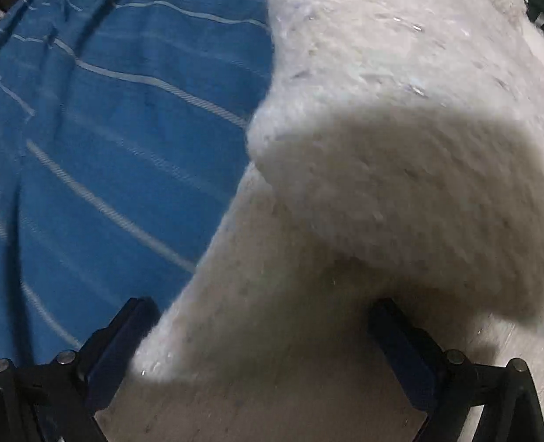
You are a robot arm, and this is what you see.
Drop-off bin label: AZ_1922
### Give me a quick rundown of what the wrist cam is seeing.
A fluffy, off-white piece of fabric is bunched up across the right and lower part of the view, next to a blue cloth with thin pale stripes. Two dark gripper fingers reach in from the bottom corners, and parts of the fluffy fabric are in shadow.

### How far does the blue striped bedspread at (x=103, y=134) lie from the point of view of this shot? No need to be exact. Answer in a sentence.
Its depth is about 11 cm.

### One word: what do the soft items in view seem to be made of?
Fabric

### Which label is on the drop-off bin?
It's AZ_1922.

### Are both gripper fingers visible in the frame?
Yes, both fingers can be seen near the bottom.

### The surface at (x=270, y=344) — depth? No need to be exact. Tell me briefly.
9 cm, roughly.

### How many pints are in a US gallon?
There are 8 pints in a US gallon.

